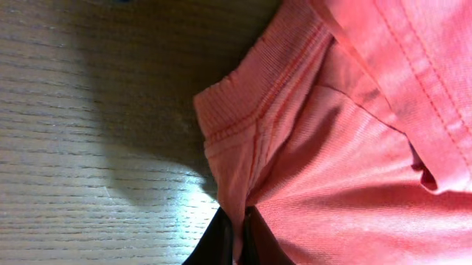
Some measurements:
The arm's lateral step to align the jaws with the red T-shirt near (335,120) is 1.6 inches to the right.
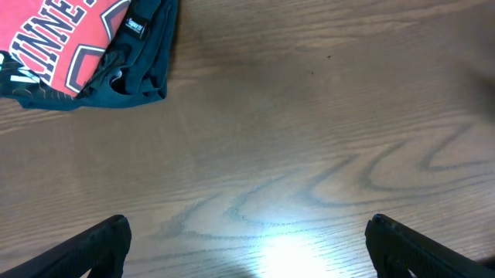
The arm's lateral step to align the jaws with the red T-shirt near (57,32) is 8.9 inches to the left.
